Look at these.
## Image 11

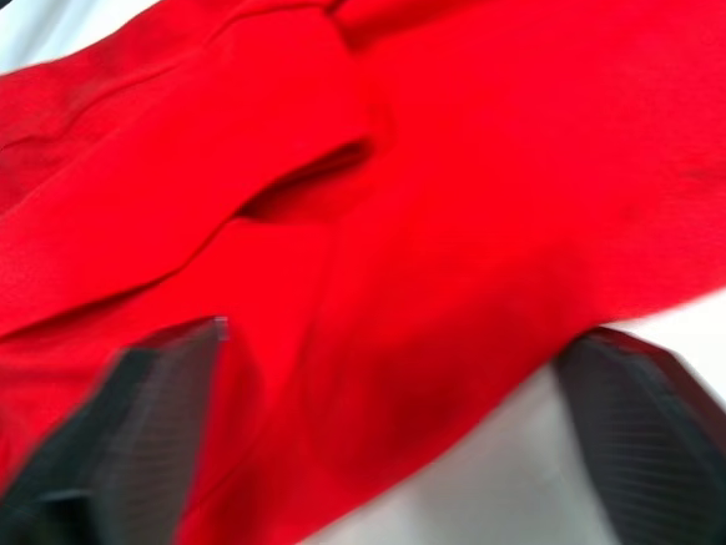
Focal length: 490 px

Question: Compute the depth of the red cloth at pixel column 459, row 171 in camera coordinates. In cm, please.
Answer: 10.7

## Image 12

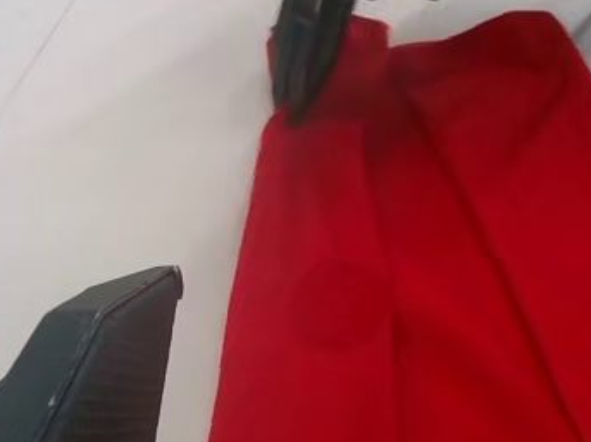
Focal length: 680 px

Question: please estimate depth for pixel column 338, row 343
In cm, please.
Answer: 22.8

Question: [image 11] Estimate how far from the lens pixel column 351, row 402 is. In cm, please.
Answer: 10.0

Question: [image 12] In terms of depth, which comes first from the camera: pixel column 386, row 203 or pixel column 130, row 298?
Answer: pixel column 130, row 298

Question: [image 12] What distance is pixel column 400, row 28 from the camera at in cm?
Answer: 36.7

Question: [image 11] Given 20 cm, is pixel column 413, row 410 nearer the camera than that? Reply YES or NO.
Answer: YES.

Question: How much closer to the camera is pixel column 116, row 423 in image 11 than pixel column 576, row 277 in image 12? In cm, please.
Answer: 17.4

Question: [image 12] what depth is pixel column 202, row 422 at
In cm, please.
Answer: 22.5

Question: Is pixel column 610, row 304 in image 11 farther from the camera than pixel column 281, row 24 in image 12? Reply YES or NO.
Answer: NO.

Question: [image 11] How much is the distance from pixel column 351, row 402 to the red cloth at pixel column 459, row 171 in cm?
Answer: 5.4

